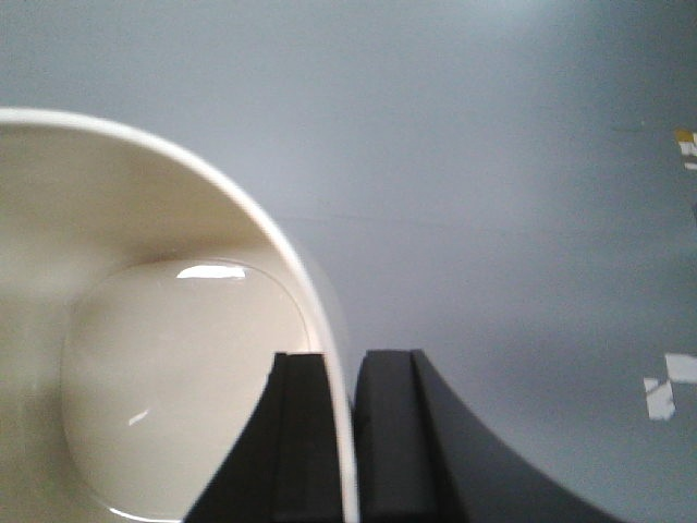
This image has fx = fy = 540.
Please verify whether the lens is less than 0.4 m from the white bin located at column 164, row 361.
Yes
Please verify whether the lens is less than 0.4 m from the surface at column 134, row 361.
Yes
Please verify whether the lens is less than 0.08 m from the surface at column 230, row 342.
No
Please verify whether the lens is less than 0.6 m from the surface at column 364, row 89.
No
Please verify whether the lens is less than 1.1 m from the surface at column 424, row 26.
No
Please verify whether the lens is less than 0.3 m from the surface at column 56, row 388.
Yes
